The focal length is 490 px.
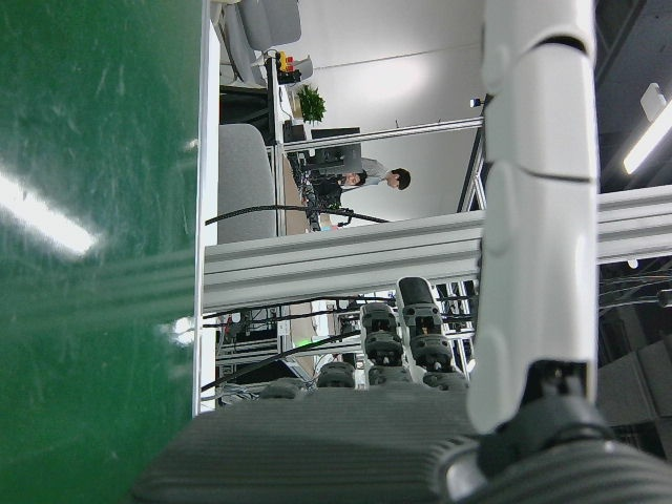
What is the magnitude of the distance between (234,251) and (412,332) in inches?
10.65

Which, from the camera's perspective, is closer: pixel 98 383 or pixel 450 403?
pixel 450 403

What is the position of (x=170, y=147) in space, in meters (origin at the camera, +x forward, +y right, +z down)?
(0.306, -0.105, -0.068)

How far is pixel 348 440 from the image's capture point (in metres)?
0.080

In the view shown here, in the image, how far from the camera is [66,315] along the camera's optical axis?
0.597 ft

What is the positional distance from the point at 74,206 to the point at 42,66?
5.4 cm

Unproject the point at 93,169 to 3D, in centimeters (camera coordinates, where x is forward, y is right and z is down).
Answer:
(21.4, -10.7, -3.8)

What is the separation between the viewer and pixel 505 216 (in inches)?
2.60

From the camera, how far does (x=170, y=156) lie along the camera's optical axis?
0.304 metres

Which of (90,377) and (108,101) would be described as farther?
(108,101)

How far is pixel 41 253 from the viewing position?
0.565 feet

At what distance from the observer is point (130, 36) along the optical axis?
269 millimetres

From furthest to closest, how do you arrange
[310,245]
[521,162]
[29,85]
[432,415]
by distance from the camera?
[310,245] > [29,85] > [432,415] > [521,162]

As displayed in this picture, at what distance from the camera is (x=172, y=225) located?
0.293 meters

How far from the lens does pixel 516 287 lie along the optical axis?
64mm

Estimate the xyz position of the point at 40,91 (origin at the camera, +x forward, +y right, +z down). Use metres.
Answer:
(0.184, -0.112, -0.062)

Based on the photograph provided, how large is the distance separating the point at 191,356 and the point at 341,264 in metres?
0.194

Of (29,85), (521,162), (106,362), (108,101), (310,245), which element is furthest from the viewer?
(310,245)

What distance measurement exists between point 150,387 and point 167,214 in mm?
101

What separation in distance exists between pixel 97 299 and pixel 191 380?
0.370 ft

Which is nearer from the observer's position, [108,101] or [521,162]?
[521,162]

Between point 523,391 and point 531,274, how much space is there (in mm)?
15

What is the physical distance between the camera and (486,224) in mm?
70
